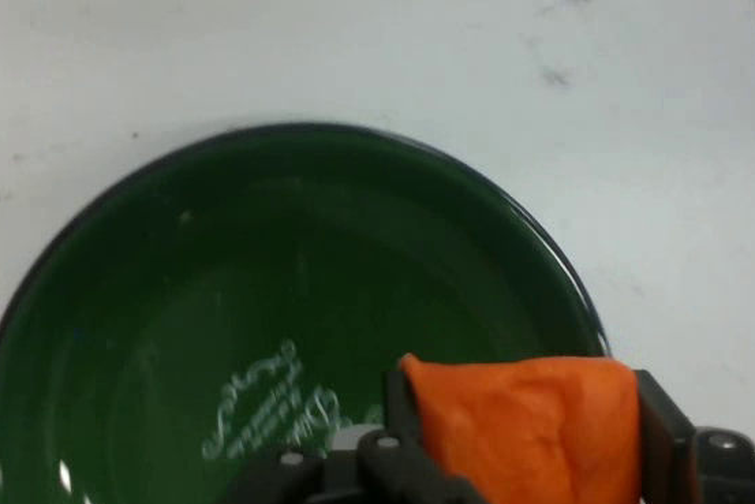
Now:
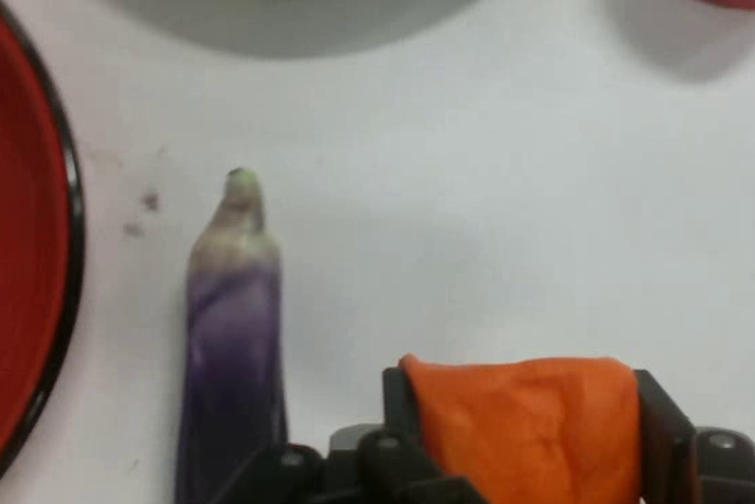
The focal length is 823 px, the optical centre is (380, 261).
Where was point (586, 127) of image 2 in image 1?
out of view
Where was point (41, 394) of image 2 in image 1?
out of view
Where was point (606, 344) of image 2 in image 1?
out of view
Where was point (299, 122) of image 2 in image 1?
out of view
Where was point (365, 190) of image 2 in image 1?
out of view
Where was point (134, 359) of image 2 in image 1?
out of view
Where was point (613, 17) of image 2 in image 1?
out of view
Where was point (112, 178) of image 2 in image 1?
out of view
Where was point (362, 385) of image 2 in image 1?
out of view
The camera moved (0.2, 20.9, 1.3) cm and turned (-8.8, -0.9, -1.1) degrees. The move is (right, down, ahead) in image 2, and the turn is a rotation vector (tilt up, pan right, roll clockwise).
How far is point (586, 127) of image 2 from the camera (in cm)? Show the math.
Match in image 1: out of view, so can't triangulate
Depth by eye: about 28.9 cm
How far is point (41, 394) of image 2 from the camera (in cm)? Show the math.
Match in image 1: out of view, so can't triangulate
Depth by eye: about 25.0 cm
